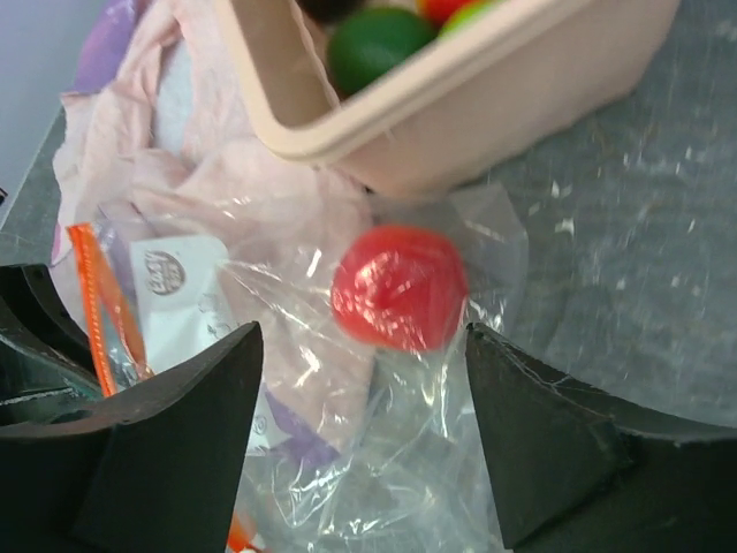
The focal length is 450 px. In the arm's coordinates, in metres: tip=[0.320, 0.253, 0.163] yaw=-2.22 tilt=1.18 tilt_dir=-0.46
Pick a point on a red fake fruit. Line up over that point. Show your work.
Red fake fruit: at (400, 287)
Going straight down, the gripper lands at: (466, 359)
Error right in the picture ≈ -0.014 m
Error up in the picture ≈ 0.032 m
Picture right, in the arm's axes = (cos(yaw), sin(yaw)) = (cos(-2.22), sin(-2.22)) = (-0.605, -0.797)
Picture up, in the arm's axes = (-sin(yaw), cos(yaw)) = (0.797, -0.605)
Move = error right × picture right + error up × picture up = -0.014 × (-0.605, -0.797) + 0.032 × (0.797, -0.605) = (0.034, -0.008) m
Target = tip + move = (0.320, 0.253) + (0.034, -0.008) = (0.354, 0.245) m
Distance to move = √(0.034² + (-0.008)²) = 0.035 m
Already lined up (within 0.02 m)? 0.035 ≥ 0.02, so no
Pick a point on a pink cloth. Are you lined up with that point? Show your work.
Pink cloth: at (108, 164)
Going straight down, the gripper lands at: (466, 359)
Error right in the picture ≈ -0.335 m
Error up in the picture ≈ 0.199 m
Picture right, in the arm's axes = (cos(yaw), sin(yaw)) = (cos(-2.22), sin(-2.22)) = (-0.605, -0.797)
Picture up, in the arm's axes = (-sin(yaw), cos(yaw)) = (0.797, -0.605)
Move = error right × picture right + error up × picture up = -0.335 × (-0.605, -0.797) + 0.199 × (0.797, -0.605) = (0.361, 0.147) m
Target = tip + move = (0.320, 0.253) + (0.361, 0.147) = (0.681, 0.400) m
Distance to move = √(0.361² + 0.147²) = 0.390 m
Lined up (within 0.02 m)? 0.390 ≥ 0.02, so no
